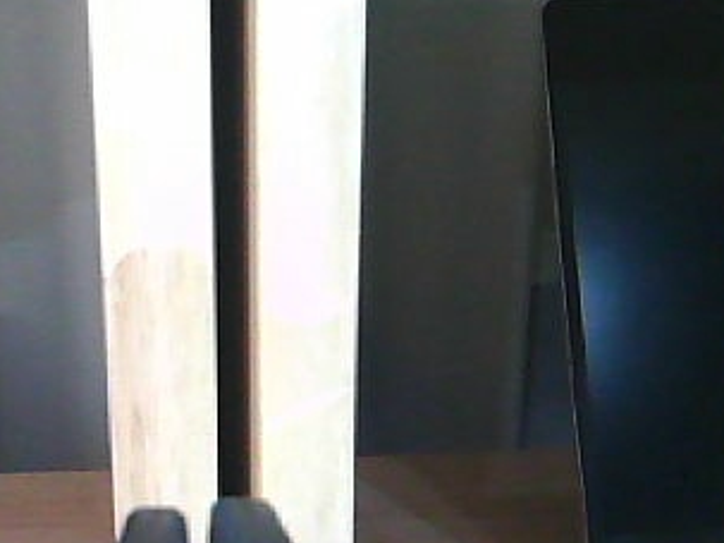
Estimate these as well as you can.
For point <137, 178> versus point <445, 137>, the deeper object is point <445, 137>.
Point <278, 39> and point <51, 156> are 39.9cm apart.
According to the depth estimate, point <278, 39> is 18.5cm from the camera.
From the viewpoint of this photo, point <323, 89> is 18.9cm away.
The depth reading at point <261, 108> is 18.8cm.
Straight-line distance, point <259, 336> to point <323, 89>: 4.2cm.
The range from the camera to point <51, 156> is 55.9cm.
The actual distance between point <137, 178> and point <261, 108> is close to 2.3cm.
